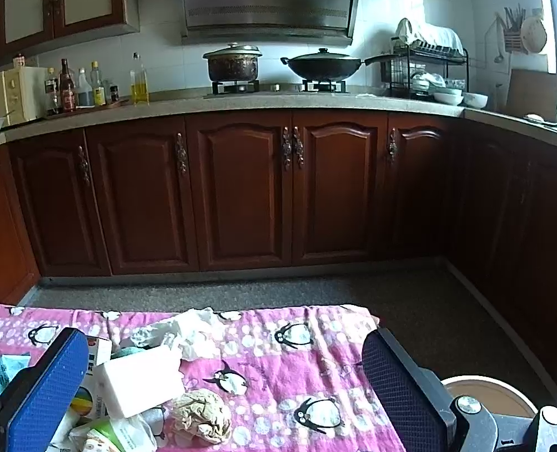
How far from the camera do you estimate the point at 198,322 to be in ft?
1.44

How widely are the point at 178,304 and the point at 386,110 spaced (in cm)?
115.8

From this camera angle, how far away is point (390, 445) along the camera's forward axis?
28.8cm

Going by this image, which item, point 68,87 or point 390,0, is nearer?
point 68,87

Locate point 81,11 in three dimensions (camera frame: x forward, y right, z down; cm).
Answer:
(115.9, -84.7, -101.1)

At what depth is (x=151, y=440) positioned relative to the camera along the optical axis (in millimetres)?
275

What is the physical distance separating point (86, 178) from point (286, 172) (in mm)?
799

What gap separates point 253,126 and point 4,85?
1184 millimetres

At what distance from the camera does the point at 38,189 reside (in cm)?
118.4

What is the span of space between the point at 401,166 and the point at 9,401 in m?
1.50

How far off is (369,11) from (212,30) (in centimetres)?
88.0

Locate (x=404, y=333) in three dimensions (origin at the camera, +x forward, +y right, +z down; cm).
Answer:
(121.0, 49.1, 40.0)

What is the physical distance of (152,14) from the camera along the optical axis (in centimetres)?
145.6

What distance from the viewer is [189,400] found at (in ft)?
1.00

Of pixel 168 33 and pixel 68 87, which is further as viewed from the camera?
pixel 168 33

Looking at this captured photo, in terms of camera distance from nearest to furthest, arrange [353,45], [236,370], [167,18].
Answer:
[236,370]
[167,18]
[353,45]

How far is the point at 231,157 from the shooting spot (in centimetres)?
128.0

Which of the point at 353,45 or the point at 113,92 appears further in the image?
the point at 353,45

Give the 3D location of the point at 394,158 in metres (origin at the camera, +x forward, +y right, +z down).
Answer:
(1.375, 0.495, -0.280)

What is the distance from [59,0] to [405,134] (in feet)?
5.52

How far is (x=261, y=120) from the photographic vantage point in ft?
4.07

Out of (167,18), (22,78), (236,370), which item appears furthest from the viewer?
(167,18)

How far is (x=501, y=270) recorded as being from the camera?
1.19m
